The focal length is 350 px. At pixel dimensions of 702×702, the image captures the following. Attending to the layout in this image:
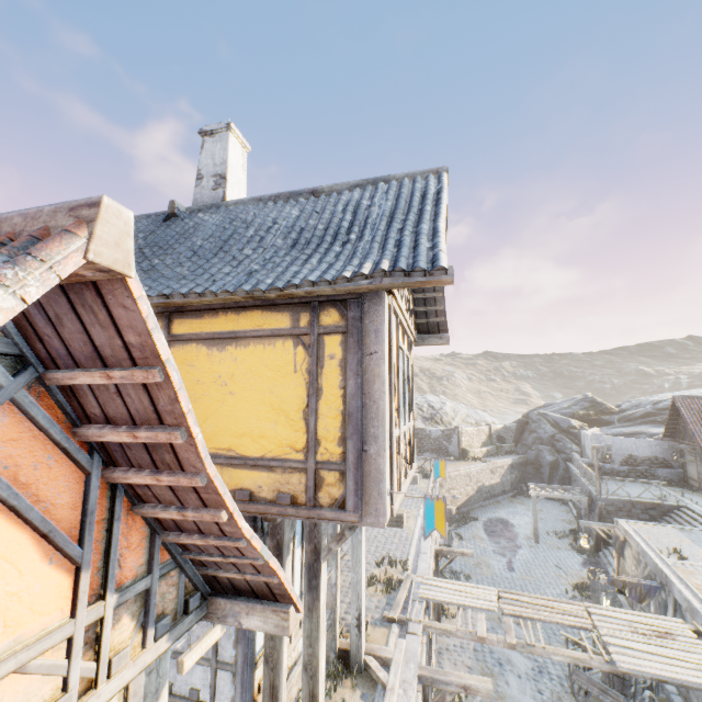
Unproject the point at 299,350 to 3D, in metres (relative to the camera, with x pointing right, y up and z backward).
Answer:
(-0.72, 0.01, -4.92)

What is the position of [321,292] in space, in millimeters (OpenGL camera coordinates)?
(-387, 780, -4668)

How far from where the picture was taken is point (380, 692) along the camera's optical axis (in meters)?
6.62

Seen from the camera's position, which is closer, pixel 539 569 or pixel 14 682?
pixel 14 682

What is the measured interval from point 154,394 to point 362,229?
4.59 metres

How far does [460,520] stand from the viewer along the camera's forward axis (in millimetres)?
26078

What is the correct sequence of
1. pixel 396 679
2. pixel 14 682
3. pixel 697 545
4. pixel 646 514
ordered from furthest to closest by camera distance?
pixel 646 514, pixel 697 545, pixel 396 679, pixel 14 682

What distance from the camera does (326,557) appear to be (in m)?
5.11

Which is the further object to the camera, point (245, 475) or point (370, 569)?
point (370, 569)

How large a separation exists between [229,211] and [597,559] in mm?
25533

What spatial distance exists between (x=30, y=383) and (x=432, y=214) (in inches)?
214

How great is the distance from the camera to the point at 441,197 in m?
5.98

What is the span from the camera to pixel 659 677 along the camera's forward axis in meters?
6.83

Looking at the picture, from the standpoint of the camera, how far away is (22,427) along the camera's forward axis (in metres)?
2.13

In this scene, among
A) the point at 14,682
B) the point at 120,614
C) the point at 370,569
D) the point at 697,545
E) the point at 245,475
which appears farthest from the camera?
the point at 697,545

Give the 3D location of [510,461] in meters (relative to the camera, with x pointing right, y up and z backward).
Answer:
(15.59, -10.77, -34.28)

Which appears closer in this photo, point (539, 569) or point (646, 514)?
point (539, 569)

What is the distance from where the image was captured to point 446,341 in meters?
8.62

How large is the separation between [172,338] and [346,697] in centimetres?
731

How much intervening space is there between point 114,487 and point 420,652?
8.34m

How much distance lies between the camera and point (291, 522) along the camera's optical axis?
5523 mm

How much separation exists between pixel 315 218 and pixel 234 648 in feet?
23.0

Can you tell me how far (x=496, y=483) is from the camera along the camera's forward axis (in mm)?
32281
